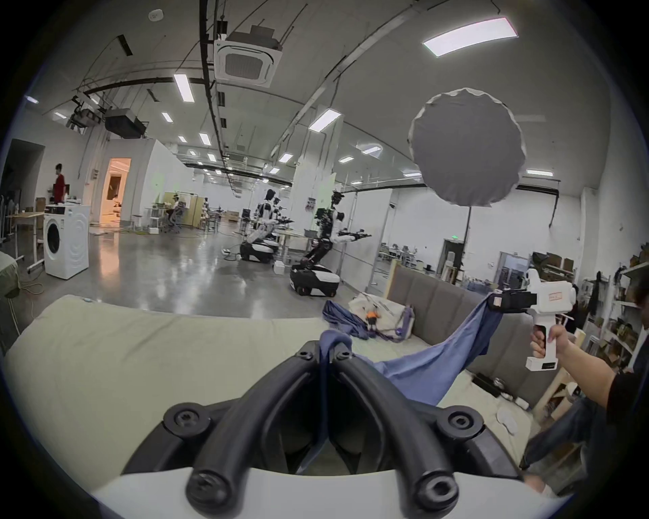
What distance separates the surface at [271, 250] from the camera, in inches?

157.5 in

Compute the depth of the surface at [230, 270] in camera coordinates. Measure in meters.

3.038 m

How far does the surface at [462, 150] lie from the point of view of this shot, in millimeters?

896 mm

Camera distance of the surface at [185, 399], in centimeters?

32.4 cm

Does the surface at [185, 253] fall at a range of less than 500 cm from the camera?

yes

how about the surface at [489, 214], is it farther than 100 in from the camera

yes

